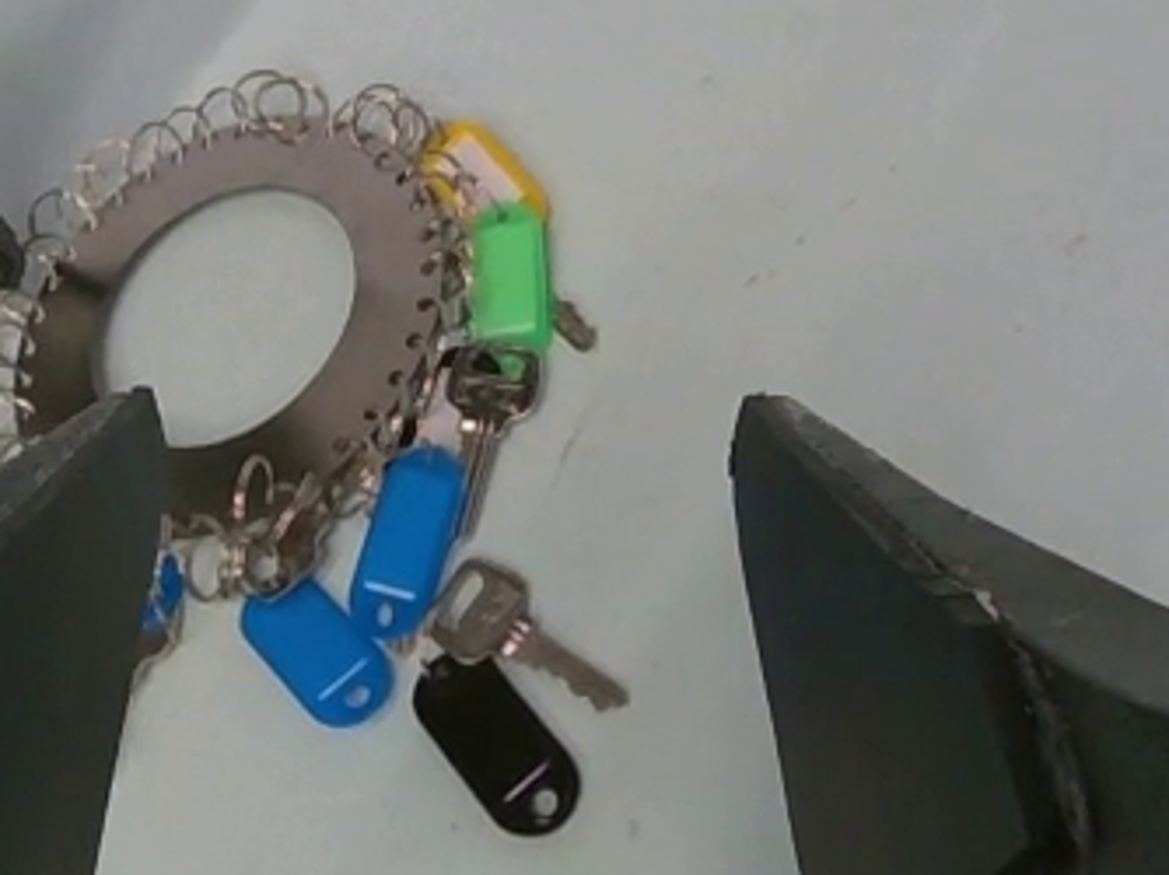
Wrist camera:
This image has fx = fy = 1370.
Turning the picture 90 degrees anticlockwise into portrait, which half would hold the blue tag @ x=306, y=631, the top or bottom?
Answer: Bottom.
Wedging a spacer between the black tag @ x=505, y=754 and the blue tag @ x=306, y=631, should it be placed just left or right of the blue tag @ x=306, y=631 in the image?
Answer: Right.
